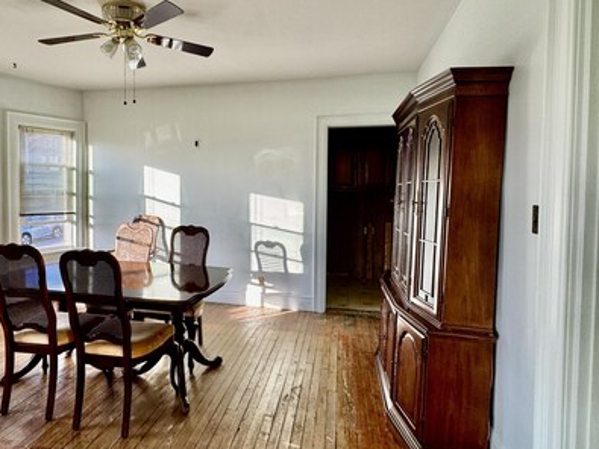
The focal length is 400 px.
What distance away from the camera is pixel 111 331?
7.69ft

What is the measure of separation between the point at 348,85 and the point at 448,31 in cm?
163

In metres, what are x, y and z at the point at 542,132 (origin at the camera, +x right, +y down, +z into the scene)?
(0.90, -0.36, 1.65)

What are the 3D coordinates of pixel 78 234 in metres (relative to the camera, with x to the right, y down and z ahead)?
(-3.09, 0.13, 5.19)

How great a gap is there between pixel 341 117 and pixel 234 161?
1390 mm

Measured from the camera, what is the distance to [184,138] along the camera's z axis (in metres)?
4.96

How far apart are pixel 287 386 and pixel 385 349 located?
0.76 metres

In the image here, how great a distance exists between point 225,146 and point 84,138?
6.81ft

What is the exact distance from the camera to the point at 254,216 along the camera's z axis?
16.2 feet

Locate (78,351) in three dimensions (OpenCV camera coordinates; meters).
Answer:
(-1.36, 0.77, 2.32)

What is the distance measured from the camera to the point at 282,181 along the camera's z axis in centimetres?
482

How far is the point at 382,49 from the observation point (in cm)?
369

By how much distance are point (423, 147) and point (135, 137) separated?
4039 mm

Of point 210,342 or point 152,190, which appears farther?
point 152,190

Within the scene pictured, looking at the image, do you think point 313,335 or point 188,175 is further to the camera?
point 188,175

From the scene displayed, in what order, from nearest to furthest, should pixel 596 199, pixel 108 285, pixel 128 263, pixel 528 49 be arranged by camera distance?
pixel 596 199
pixel 528 49
pixel 108 285
pixel 128 263

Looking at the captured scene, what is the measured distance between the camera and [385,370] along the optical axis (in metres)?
2.92

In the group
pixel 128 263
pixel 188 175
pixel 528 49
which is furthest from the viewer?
pixel 188 175

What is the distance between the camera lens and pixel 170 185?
5055 mm

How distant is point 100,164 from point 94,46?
2.25 metres

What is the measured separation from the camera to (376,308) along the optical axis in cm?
513

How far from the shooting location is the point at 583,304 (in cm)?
151

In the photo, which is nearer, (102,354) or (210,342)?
(102,354)
